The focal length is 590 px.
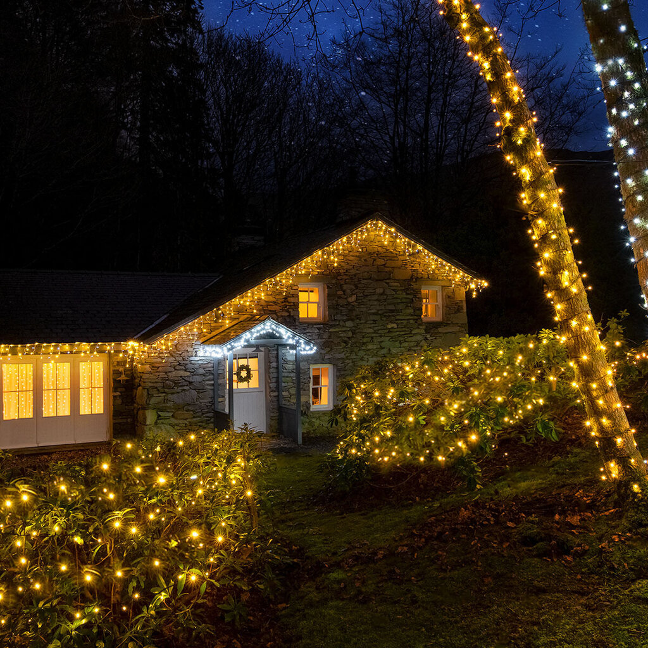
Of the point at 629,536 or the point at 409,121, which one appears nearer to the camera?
the point at 629,536

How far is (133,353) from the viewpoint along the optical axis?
14.0m

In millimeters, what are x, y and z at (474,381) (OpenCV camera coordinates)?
(1960, 752, 7613)

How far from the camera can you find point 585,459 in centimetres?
699

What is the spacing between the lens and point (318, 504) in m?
8.34

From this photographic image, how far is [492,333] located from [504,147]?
659 inches

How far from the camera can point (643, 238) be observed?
4973 millimetres

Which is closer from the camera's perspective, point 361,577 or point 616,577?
point 616,577

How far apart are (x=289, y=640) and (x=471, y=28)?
228 inches

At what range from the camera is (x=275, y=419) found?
15.0 m

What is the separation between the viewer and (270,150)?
31969mm

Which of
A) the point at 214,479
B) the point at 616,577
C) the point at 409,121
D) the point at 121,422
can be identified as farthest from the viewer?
the point at 409,121

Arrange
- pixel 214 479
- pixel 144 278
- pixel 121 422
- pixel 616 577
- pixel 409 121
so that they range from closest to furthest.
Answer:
1. pixel 616 577
2. pixel 214 479
3. pixel 121 422
4. pixel 144 278
5. pixel 409 121

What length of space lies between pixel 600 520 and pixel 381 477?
3559 millimetres

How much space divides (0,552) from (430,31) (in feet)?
94.5

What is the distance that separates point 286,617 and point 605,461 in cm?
319

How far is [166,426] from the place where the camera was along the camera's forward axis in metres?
13.5

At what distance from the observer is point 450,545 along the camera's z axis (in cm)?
550

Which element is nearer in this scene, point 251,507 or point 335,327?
point 251,507

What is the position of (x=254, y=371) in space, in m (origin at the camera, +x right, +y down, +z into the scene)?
(-1.79, 1.23, 15.13)

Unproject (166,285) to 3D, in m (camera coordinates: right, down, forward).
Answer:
(-4.61, -1.12, 17.11)

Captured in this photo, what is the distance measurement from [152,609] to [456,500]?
3.92 m

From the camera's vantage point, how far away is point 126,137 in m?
27.3
